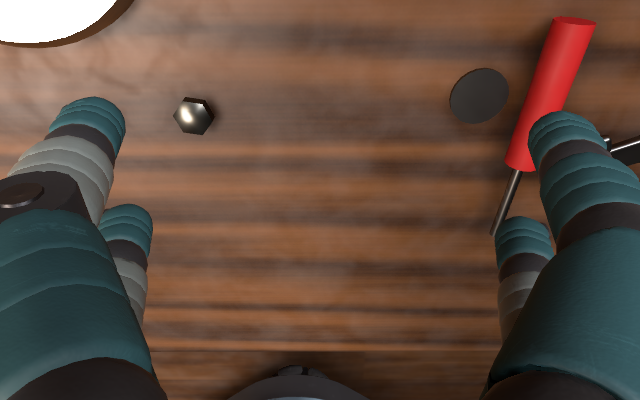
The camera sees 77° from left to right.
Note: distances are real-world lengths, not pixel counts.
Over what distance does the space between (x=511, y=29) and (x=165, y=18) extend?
0.221 m

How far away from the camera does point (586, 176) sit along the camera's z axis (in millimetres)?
82

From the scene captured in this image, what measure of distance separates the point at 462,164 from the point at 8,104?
34.1 centimetres

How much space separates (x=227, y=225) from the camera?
35.6cm

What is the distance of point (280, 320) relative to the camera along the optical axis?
43.3cm

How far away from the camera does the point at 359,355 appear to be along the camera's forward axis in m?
0.596

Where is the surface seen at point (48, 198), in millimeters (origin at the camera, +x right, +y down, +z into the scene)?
(-47, 0, 70)

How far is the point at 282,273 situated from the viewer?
0.391 meters

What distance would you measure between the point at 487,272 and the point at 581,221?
1.117 ft

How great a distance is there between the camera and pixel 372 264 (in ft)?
1.256

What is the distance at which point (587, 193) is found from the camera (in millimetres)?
79

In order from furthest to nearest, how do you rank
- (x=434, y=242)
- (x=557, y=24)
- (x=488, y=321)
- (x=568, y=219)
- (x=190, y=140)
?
(x=488, y=321)
(x=434, y=242)
(x=190, y=140)
(x=557, y=24)
(x=568, y=219)

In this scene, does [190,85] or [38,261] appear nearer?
[38,261]

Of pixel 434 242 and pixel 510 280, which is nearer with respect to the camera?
pixel 510 280

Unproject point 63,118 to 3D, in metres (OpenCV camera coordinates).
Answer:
(-0.064, -0.020, 0.101)

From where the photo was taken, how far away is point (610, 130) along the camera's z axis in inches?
11.81

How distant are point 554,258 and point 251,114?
25.5cm

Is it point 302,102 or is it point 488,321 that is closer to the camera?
point 302,102

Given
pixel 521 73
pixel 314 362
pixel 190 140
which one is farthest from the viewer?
pixel 314 362

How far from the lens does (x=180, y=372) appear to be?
2.056 ft

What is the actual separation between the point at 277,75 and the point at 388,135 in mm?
93

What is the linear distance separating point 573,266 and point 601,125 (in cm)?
29.8

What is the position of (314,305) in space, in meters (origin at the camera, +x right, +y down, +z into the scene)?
(-0.006, 0.109, 0.418)
